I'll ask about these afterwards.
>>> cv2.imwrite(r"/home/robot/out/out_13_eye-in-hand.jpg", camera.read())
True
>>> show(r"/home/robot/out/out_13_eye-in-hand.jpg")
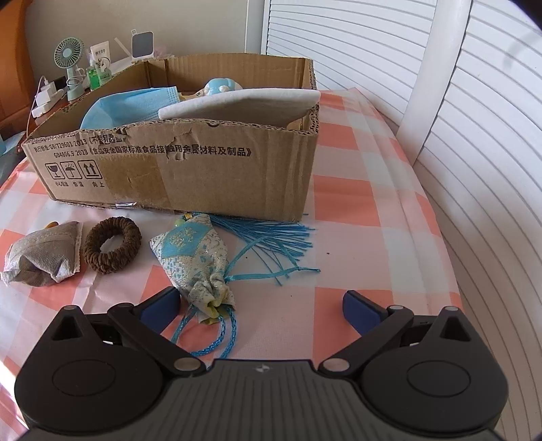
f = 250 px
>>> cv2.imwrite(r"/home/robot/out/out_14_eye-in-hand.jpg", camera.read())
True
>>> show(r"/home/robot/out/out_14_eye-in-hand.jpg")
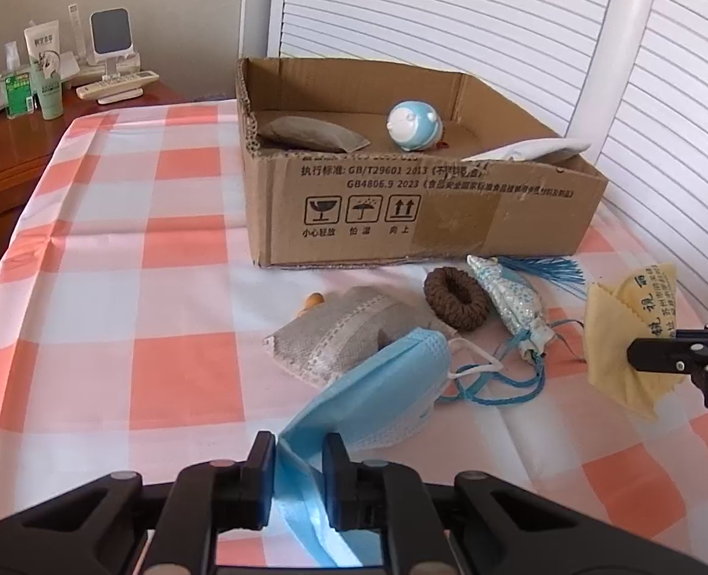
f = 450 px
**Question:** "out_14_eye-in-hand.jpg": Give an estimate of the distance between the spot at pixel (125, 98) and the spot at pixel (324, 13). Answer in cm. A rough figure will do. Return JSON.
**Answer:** {"result_cm": 44}

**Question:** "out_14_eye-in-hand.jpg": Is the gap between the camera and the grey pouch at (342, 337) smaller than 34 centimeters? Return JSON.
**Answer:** {"result": true}

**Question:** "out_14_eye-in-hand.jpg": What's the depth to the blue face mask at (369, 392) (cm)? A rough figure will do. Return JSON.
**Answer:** {"result_cm": 16}

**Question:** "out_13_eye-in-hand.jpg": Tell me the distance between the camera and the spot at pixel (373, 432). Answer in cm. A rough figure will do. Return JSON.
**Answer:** {"result_cm": 3}

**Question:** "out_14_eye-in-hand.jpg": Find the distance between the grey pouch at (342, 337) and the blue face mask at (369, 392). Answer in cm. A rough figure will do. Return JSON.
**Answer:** {"result_cm": 5}

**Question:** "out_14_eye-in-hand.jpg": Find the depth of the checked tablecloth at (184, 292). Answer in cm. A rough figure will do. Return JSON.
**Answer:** {"result_cm": 25}

